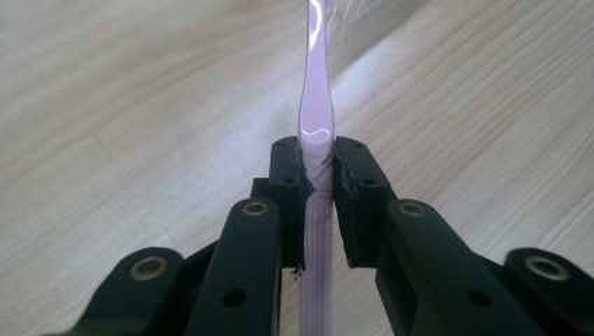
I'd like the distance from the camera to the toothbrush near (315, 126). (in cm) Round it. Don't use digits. ten centimetres
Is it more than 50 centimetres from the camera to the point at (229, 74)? no
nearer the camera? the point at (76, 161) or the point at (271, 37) the point at (76, 161)
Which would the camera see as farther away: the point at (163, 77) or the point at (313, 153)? the point at (163, 77)
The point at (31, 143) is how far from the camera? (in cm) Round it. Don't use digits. eighteen centimetres
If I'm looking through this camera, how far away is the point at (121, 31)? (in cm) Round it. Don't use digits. nineteen centimetres
